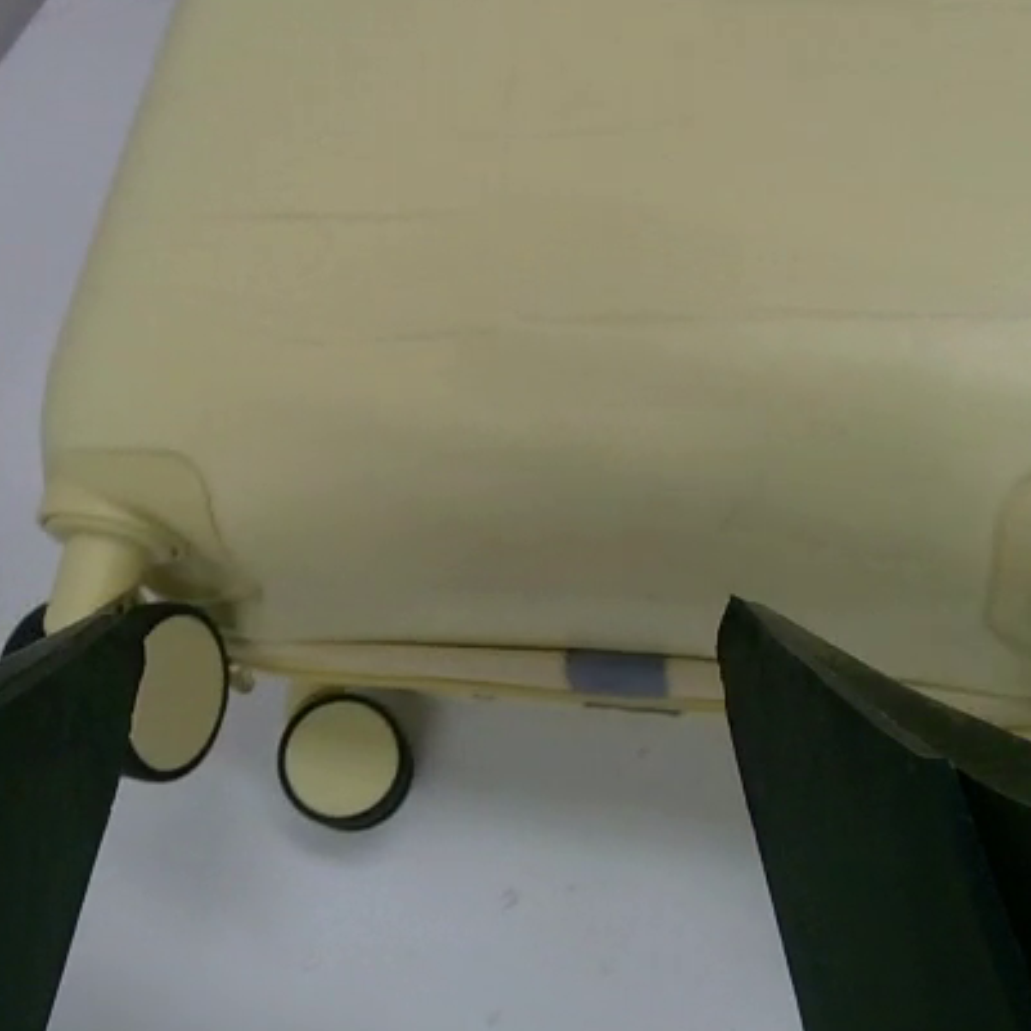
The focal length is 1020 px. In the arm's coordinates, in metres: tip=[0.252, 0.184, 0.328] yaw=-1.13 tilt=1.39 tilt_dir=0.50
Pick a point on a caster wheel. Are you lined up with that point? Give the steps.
Caster wheel: at (345, 754)
Going straight down, the gripper lands at: (678, 896)
Error right in the picture ≈ -0.124 m
Error up in the picture ≈ 0.054 m
Picture right, in the arm's axes = (cos(yaw), sin(yaw)) = (cos(-1.13), sin(-1.13)) = (0.427, -0.904)
Picture up, in the arm's axes = (-sin(yaw), cos(yaw)) = (0.904, 0.427)
Move = error right × picture right + error up × picture up = -0.124 × (0.427, -0.904) + 0.054 × (0.904, 0.427) = (-0.004, 0.135) m
New position = tip + move = (0.252, 0.184) + (-0.004, 0.135) = (0.248, 0.319) m
Length of the move = √((-0.004)² + 0.135²) = 0.135 m
Lined up (within 0.02 m)? 0.135 ≥ 0.02, so no
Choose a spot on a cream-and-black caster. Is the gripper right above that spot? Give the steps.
Cream-and-black caster: at (181, 703)
Going straight down, the gripper lands at: (678, 896)
Error right in the picture ≈ -0.126 m
Error up in the picture ≈ 0.041 m
Picture right, in the arm's axes = (cos(yaw), sin(yaw)) = (cos(-1.13), sin(-1.13)) = (0.427, -0.904)
Picture up, in the arm's axes = (-sin(yaw), cos(yaw)) = (0.904, 0.427)
Move = error right × picture right + error up × picture up = -0.126 × (0.427, -0.904) + 0.041 × (0.904, 0.427) = (-0.017, 0.131) m
New position = tip + move = (0.252, 0.184) + (-0.017, 0.131) = (0.235, 0.315) m
Length of the move = √((-0.017)² + 0.131²) = 0.132 m
Lined up (within 0.02 m)? 0.132 ≥ 0.02, so no
